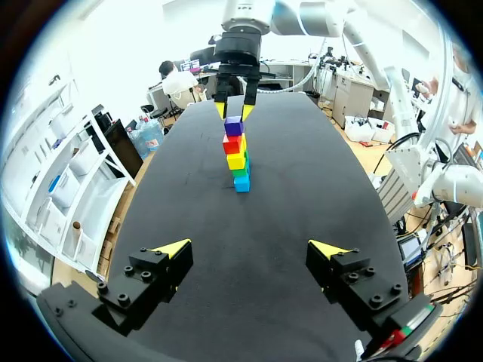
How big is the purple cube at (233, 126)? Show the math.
Actual size ≈ 3.7 cm
Opposite edges: (224, 126), (243, 126)
Size in the image = 243 - 224 = 19 px
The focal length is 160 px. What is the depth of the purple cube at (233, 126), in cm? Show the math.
Distance = focal length * actual size / size in the image = 160 * 3.7 / 19 = 31.2 cm
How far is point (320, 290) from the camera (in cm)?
21.0
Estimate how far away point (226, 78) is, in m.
0.250
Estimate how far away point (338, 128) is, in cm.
188.6
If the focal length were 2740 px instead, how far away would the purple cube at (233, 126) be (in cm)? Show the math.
Distance = focal length * actual size / size in the image = 2740 * 3.7 / 19 = 533.6 cm
